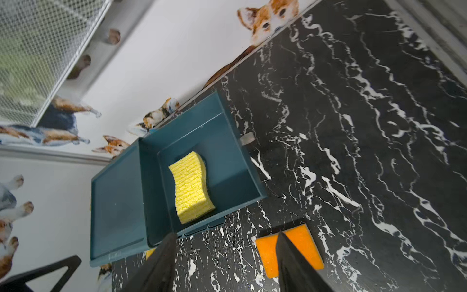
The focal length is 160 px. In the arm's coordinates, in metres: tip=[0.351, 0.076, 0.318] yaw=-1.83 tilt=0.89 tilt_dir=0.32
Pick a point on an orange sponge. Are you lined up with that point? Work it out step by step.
Orange sponge: pixel (299, 234)
Spot straight below the gripper: (308, 206)
Gap right in the picture: about -0.019 m
Gap up in the picture: about -0.050 m
Picture right, in the arm's axes = (cos(yaw), sin(yaw)) = (cos(-1.83), sin(-1.83)) = (-0.256, -0.967)
Picture up, in the arm's axes = (-sin(yaw), cos(yaw)) = (0.967, -0.256)
Move = gap right * picture right + gap up * picture up = -0.019 * (-0.256, -0.967) + (-0.050) * (0.967, -0.256) = (-0.043, 0.031) m
New position = tip + move = (0.351, 0.076) + (-0.043, 0.031) = (0.308, 0.107) m
Length of the move = sqrt((-0.043)^2 + 0.031^2) = 0.053 m
Lined up (within 0.02 m)? 0.053 >= 0.02, so no
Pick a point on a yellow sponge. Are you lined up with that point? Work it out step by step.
Yellow sponge: pixel (193, 204)
Spot straight below the gripper: (308, 206)
Gap right in the picture: about -0.161 m
Gap up in the picture: about 0.005 m
Picture right, in the arm's axes = (cos(yaw), sin(yaw)) = (cos(-1.83), sin(-1.83)) = (-0.256, -0.967)
Picture up, in the arm's axes = (-sin(yaw), cos(yaw)) = (0.967, -0.256)
Move = gap right * picture right + gap up * picture up = -0.161 * (-0.256, -0.967) + 0.005 * (0.967, -0.256) = (0.046, 0.154) m
New position = tip + move = (0.351, 0.076) + (0.046, 0.154) = (0.397, 0.230) m
Length of the move = sqrt(0.046^2 + 0.154^2) = 0.161 m
Lined up (within 0.02 m)? 0.161 >= 0.02, so no
